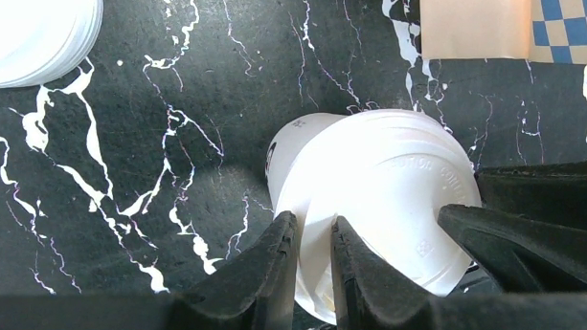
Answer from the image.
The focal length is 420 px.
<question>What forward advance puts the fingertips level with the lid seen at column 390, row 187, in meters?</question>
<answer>0.010</answer>
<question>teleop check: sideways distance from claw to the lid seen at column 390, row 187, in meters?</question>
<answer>0.028 right</answer>
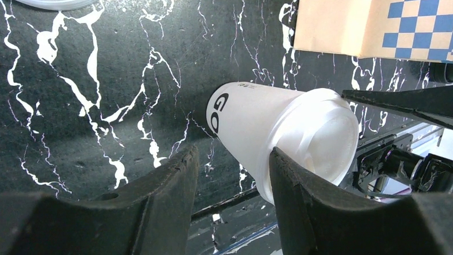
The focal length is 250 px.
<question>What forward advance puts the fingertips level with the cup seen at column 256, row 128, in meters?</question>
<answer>0.018</answer>
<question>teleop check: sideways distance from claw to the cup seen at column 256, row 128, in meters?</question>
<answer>0.015 right</answer>
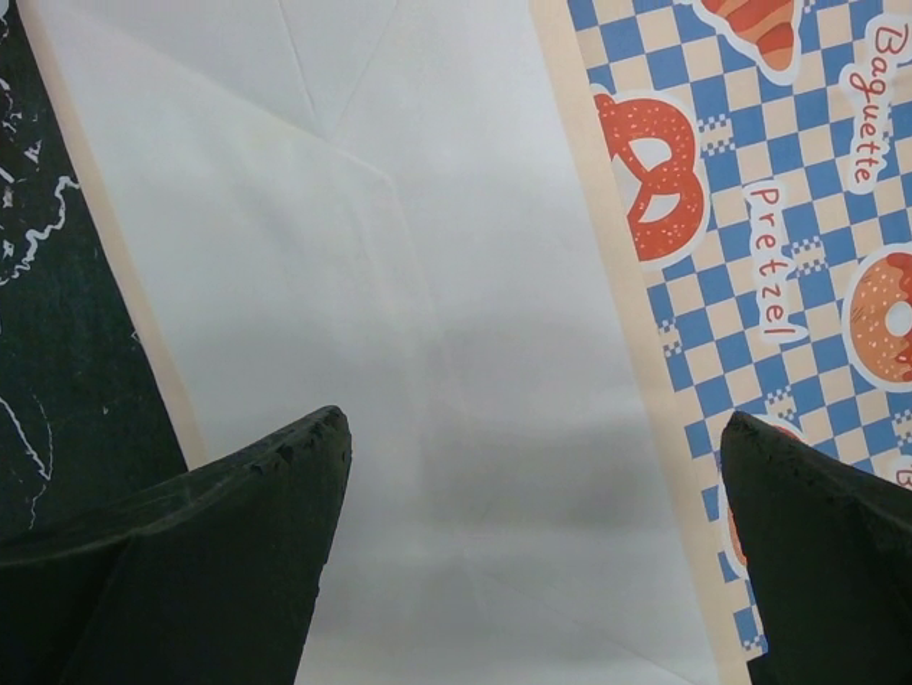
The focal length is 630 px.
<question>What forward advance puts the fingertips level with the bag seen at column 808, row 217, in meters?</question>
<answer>0.088</answer>
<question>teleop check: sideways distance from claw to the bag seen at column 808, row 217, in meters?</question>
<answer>0.093 right</answer>
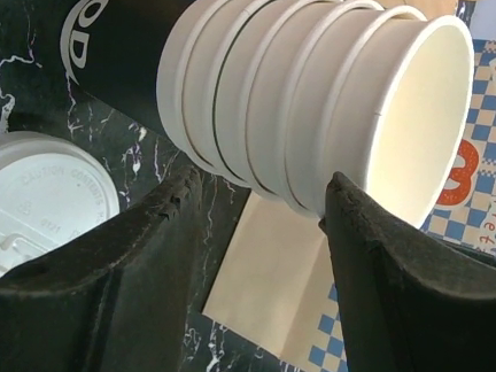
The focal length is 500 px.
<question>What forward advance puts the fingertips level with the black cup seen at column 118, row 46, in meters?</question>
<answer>0.081</answer>
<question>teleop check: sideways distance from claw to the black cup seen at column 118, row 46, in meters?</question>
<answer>0.064 left</answer>
